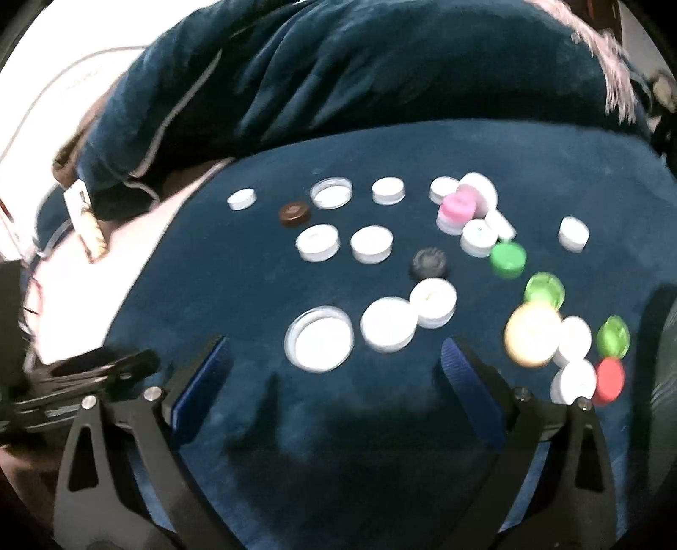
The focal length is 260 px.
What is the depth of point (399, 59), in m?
0.276
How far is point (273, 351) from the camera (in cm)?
16.9
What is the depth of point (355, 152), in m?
0.325
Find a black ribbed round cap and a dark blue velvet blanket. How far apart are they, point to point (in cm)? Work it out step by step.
Black ribbed round cap: pixel (429, 263), depth ≈ 17.5 cm
Dark blue velvet blanket: pixel (254, 423), depth ≈ 13.9 cm
Difference across the image ≈ 15.6 cm
Depth difference = 17.5 - 13.9 = 3.6 cm
Total distance = √(difference across the image² + depth difference²) = √(15.6² + 3.6²) = 16.0 cm
